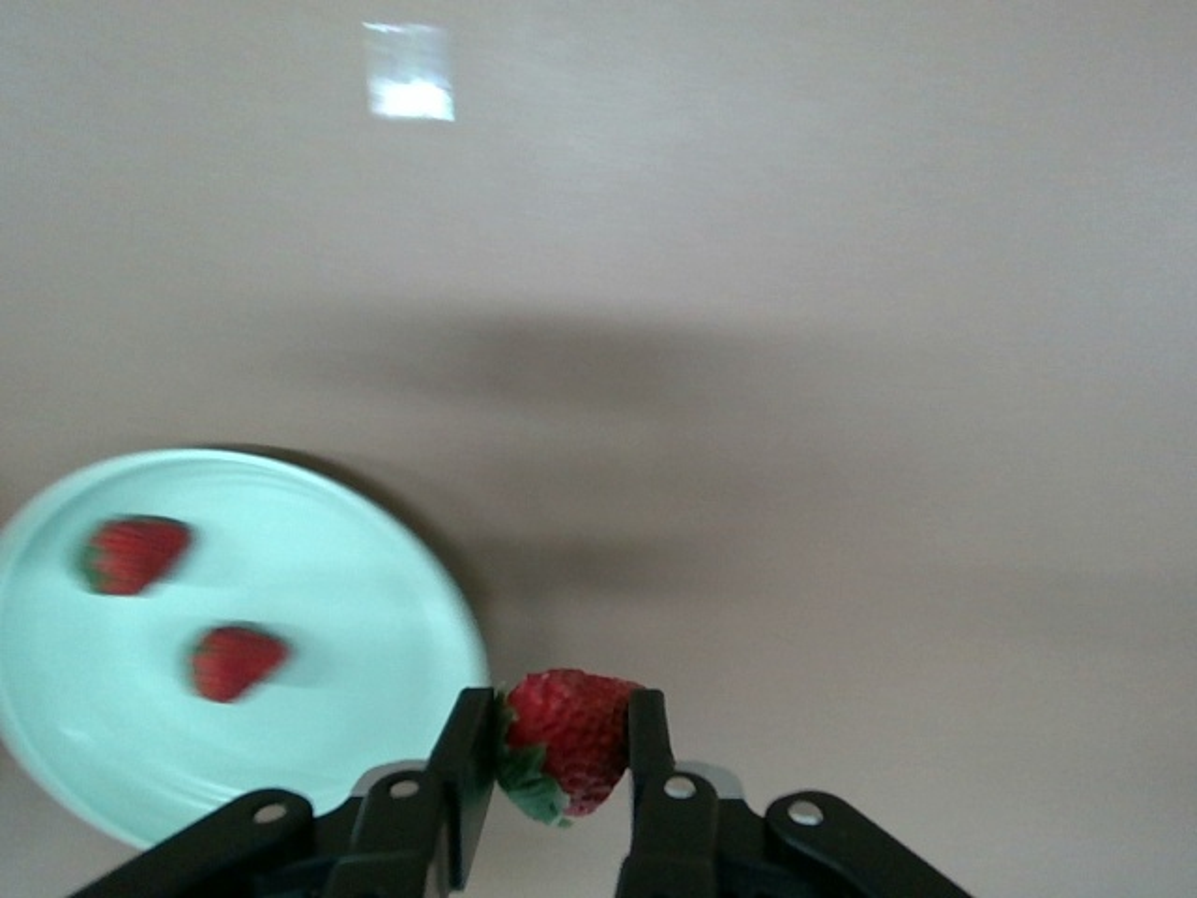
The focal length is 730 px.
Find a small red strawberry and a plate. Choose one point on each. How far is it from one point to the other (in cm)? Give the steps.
Small red strawberry: pixel (234, 659), depth ~ 29.4 cm
Plate: pixel (292, 556), depth ~ 30.2 cm
Offset across the image ~ 4.6 cm
Depth offset = 30.2 - 29.4 = 0.8 cm
Straight-line distance = sqrt(offset across the image**2 + depth offset**2) = sqrt(4.6**2 + 0.8**2) = 4.7 cm
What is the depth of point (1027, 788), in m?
0.350
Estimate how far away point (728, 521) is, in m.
0.305
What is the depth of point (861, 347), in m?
0.284
